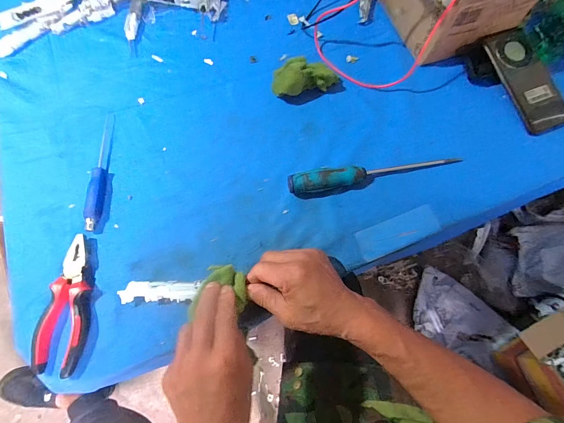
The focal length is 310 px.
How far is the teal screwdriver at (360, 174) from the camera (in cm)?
43.8
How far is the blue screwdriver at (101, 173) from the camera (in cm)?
45.0
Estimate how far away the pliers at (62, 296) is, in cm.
38.0
